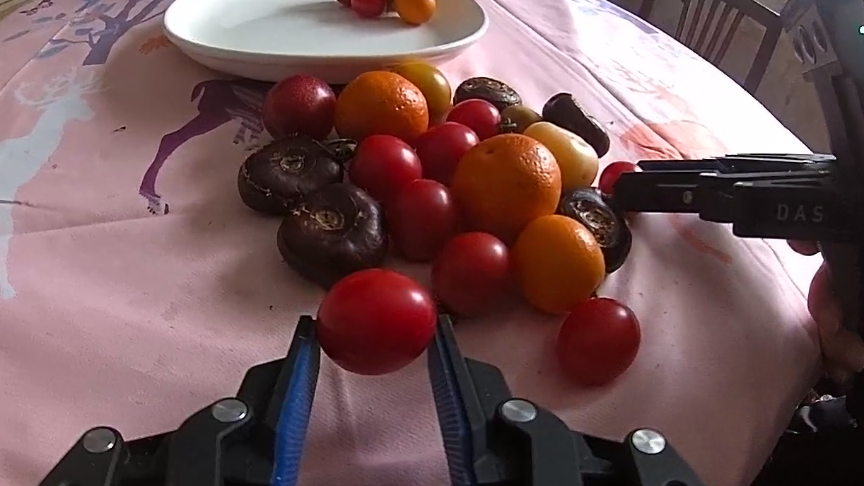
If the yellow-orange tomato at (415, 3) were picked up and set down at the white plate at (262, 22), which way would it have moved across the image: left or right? Left.
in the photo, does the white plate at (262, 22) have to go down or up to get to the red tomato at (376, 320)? Down.
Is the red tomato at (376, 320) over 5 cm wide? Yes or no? No.
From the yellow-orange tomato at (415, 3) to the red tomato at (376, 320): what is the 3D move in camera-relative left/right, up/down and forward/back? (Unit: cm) 3.5 cm to the left, 20.6 cm down and 22.6 cm back.
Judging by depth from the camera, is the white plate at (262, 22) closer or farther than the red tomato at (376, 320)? Farther.
